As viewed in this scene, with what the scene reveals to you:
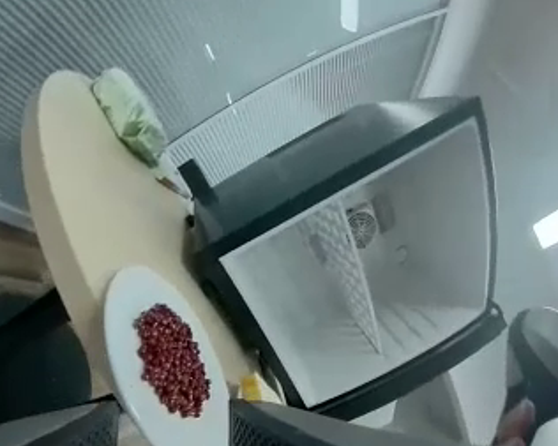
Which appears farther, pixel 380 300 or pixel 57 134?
pixel 380 300

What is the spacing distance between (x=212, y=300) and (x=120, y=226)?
0.196 meters

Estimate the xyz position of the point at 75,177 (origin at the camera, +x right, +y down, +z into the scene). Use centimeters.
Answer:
(-15.6, -4.4, 17.2)

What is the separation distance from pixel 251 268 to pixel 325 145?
27.9 centimetres

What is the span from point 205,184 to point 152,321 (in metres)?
0.678

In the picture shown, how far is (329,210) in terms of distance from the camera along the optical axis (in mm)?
432

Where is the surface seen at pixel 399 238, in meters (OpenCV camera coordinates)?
(0.288, 0.031, 0.662)

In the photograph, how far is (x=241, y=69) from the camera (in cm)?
101.9

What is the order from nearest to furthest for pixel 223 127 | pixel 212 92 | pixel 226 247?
pixel 226 247, pixel 212 92, pixel 223 127

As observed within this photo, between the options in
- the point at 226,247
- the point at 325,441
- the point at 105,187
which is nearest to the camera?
the point at 325,441

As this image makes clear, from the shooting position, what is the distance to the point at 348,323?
613 millimetres

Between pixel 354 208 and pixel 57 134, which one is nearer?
pixel 57 134

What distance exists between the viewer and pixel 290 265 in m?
0.596

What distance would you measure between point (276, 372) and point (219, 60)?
1014mm

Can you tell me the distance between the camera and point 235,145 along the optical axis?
1.316 meters

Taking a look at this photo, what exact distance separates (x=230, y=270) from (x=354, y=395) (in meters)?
0.376

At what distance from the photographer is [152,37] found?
70.9cm

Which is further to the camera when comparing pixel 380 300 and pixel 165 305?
pixel 380 300

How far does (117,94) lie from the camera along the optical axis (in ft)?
1.242

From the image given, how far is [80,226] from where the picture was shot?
142 millimetres

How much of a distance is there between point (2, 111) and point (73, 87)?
571 millimetres

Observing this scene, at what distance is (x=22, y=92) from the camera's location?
523 millimetres

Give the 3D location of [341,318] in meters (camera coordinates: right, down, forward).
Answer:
(0.157, 0.218, 0.635)
